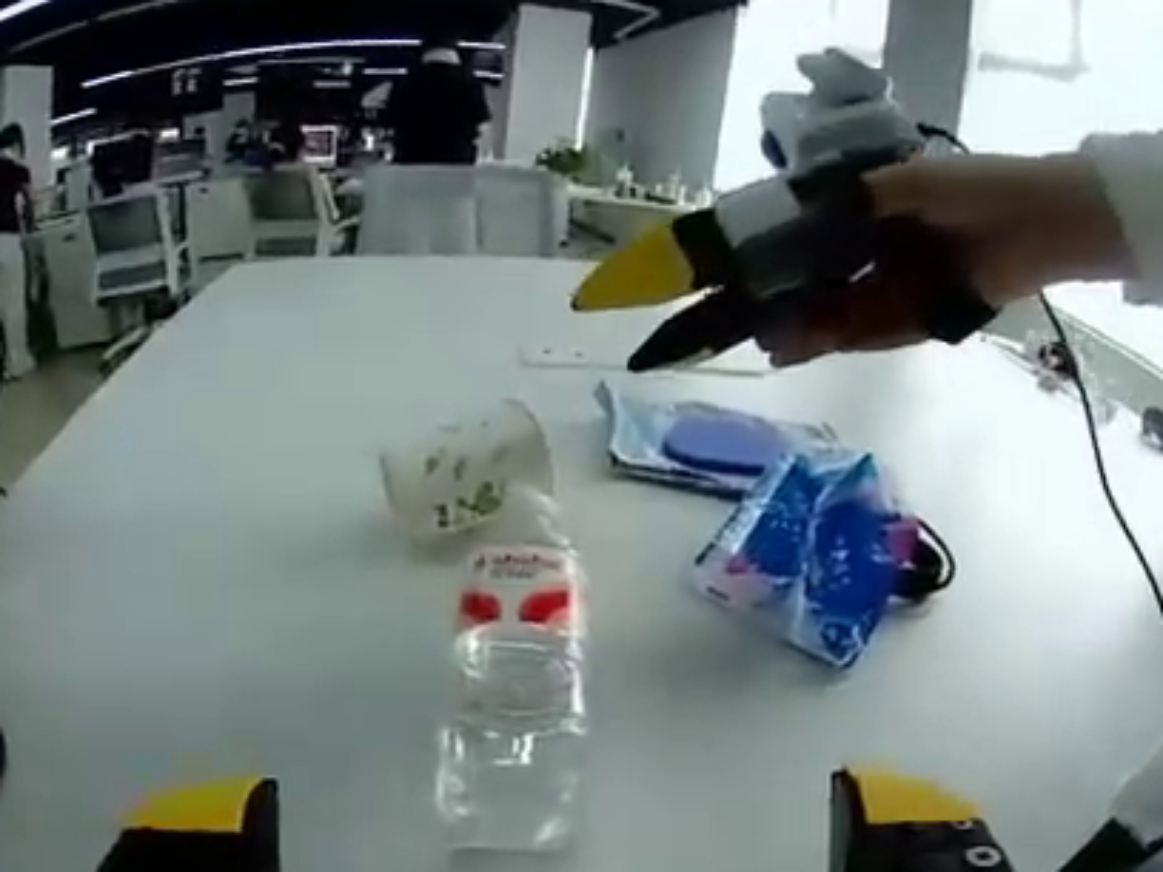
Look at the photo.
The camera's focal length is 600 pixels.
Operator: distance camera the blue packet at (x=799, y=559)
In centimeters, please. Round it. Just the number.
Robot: 29
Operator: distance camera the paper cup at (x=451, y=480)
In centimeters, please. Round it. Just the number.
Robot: 31
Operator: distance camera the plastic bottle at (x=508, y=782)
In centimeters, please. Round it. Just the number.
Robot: 21
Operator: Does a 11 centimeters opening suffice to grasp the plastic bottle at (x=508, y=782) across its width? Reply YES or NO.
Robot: YES
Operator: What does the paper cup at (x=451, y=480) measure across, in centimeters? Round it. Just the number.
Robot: 6
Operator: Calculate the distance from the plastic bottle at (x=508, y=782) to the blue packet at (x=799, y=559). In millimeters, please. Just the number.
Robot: 181
